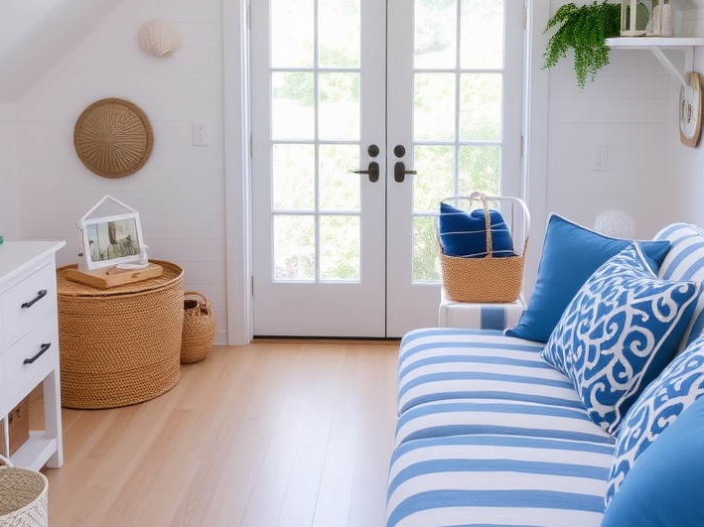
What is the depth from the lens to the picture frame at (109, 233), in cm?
397.7
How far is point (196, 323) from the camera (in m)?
4.191
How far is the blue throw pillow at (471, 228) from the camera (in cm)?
342.6
